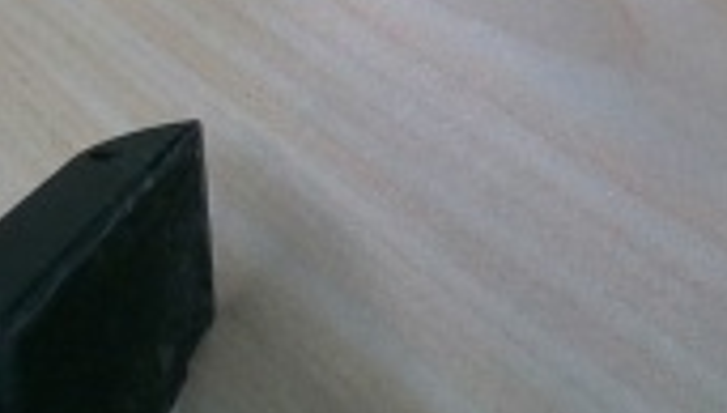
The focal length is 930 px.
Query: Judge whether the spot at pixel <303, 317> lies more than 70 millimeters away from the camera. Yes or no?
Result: Yes
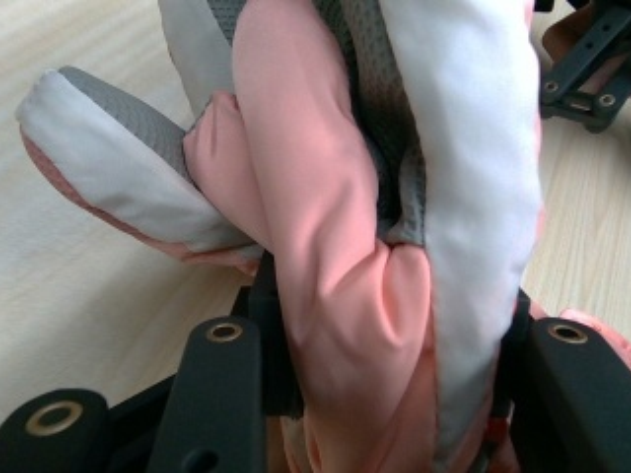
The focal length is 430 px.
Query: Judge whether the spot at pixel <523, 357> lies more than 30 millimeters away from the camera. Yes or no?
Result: Yes
